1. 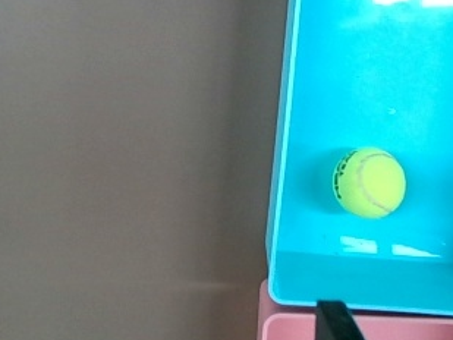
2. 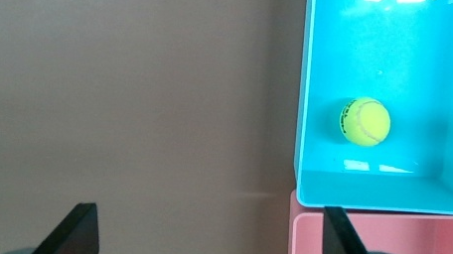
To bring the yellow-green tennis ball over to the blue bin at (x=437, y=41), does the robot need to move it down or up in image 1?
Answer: up
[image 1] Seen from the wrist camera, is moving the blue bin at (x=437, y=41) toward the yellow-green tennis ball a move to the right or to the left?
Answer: left
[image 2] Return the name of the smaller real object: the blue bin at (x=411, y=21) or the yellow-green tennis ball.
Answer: the yellow-green tennis ball
